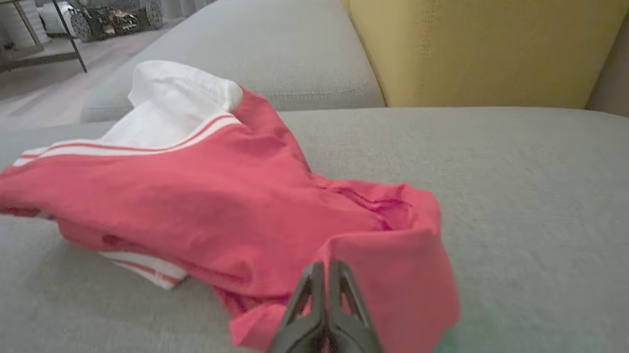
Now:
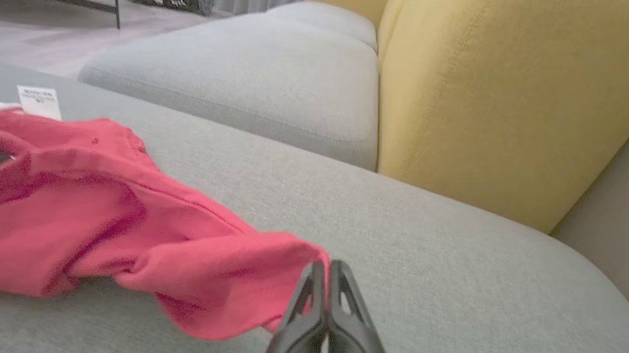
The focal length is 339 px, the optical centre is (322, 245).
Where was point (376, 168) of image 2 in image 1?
[388, 105]
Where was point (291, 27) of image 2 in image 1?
[249, 3]
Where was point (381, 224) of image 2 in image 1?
[426, 147]
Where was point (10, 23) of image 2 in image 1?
out of view
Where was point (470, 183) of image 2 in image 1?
[489, 86]
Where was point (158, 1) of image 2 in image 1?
[110, 32]
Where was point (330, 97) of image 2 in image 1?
[319, 54]
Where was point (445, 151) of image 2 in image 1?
[455, 63]
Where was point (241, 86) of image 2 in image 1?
[231, 74]
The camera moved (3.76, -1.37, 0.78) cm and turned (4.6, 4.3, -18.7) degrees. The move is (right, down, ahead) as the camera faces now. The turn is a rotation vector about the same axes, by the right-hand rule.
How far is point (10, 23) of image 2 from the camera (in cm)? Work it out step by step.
In image 1: out of view, so can't triangulate
Estimated depth ≈ 159.8 cm
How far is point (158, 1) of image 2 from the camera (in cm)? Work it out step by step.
In image 1: (110, 32)
Lens distortion: too large to triangulate
Estimated depth ≈ 265.8 cm
